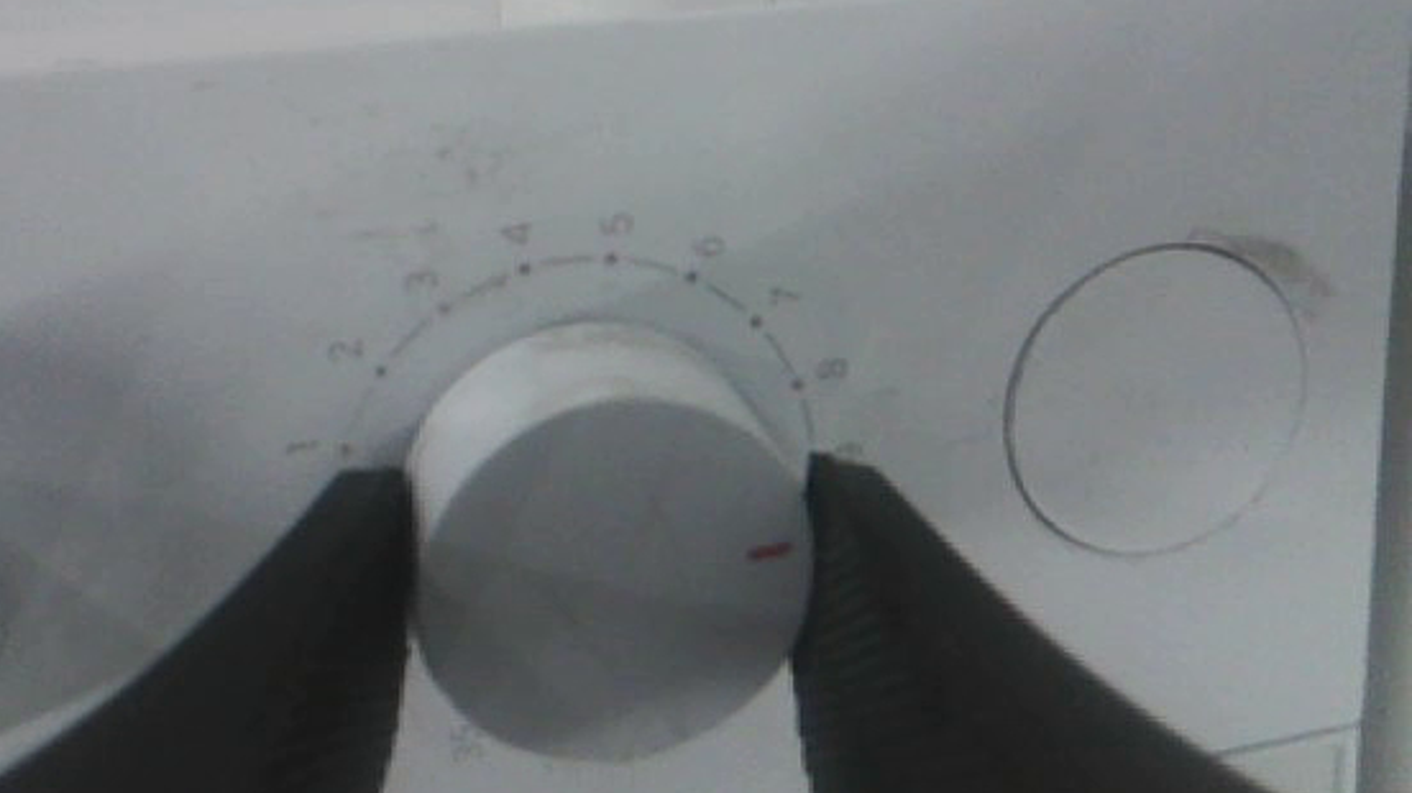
Prompt: Given the round button and the white numbered timer knob, return the one closer to the camera.
Response: white numbered timer knob

Prompt: How wide does the hand have to open to take the white numbered timer knob (cm)?
Response: 3.4

Prompt: Please estimate how far the white numbered timer knob at (x=594, y=541) lies from the round button at (x=1157, y=400). (in cm)
Response: 6.6

